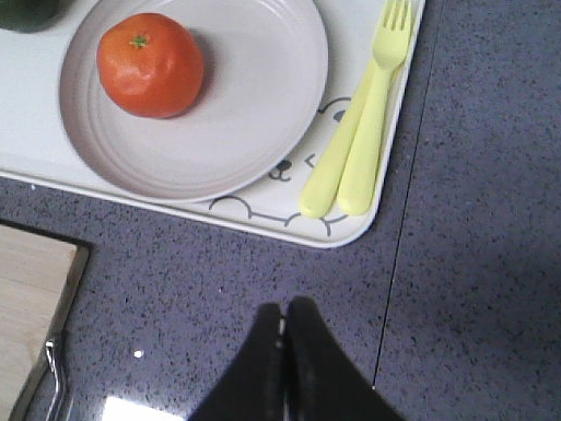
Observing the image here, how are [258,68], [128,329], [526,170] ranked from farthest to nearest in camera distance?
[258,68] > [128,329] > [526,170]

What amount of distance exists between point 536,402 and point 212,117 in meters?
0.279

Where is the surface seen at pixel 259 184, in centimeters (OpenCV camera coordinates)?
(-1.5, -1.8, 37.7)

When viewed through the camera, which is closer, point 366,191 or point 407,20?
point 366,191

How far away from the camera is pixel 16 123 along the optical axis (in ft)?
1.392

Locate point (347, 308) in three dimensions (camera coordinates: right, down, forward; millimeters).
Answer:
(43, 63, 348)

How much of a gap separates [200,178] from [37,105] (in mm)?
152

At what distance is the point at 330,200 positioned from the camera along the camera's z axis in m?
0.358

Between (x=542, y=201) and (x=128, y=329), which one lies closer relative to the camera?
(x=542, y=201)

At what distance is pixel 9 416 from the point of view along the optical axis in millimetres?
355

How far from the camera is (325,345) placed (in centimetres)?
9.3

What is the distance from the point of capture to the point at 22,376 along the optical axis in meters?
0.360

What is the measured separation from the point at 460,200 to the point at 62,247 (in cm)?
27.1

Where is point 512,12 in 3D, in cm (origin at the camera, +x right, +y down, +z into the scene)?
(16.3, -13.9, 37.7)

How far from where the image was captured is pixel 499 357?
325mm

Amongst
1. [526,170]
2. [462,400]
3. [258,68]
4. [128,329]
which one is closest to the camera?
[462,400]

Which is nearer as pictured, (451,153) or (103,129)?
(451,153)

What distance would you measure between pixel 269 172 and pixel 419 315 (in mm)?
137

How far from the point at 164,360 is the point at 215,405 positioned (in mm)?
302

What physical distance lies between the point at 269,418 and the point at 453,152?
317mm

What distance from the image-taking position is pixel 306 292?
0.355 meters

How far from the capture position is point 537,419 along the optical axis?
1.030ft

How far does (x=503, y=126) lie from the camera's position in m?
0.358
